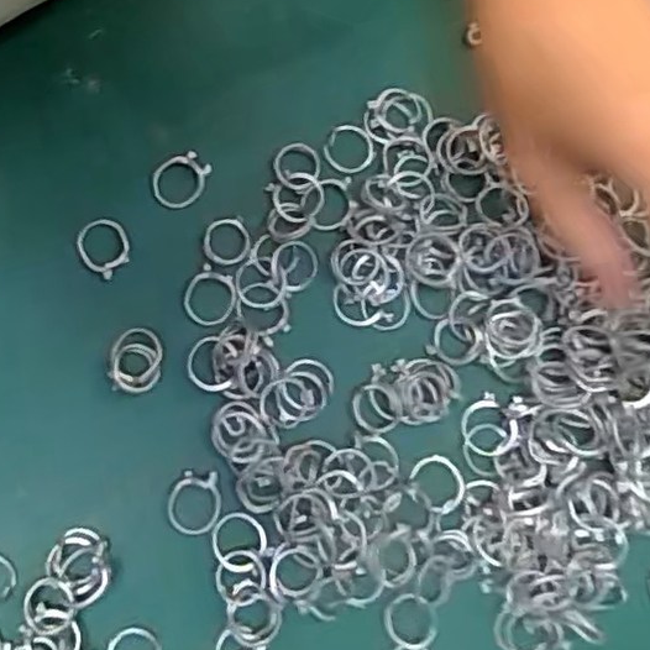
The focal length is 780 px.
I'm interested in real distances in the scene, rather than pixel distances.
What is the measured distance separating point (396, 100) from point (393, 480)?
0.524ft

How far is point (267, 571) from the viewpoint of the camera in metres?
0.333

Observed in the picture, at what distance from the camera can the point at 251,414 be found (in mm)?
330

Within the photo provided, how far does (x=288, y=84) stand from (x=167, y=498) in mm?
182

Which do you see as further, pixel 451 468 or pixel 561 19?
pixel 451 468

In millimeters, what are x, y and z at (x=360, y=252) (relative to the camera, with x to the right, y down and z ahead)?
(14, -32, 339)

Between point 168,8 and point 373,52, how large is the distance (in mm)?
94

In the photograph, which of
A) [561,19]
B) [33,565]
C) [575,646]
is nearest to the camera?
[561,19]

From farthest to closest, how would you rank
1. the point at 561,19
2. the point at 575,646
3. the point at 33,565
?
the point at 575,646, the point at 33,565, the point at 561,19

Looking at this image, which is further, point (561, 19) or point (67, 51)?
point (67, 51)

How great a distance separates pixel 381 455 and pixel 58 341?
0.141 meters

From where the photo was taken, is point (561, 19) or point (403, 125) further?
point (403, 125)

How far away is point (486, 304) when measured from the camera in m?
0.346

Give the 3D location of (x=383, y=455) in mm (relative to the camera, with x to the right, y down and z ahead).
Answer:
(22, 50, 343)

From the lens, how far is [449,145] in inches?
13.58

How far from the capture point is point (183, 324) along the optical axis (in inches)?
12.93

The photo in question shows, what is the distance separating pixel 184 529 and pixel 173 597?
2.6 centimetres

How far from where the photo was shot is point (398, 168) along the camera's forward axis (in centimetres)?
34.4

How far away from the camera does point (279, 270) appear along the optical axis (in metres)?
0.333

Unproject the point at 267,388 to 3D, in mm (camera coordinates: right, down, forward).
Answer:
(-25, 25, 330)

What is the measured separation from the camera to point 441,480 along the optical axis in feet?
1.144

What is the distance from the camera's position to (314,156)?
13.24 inches
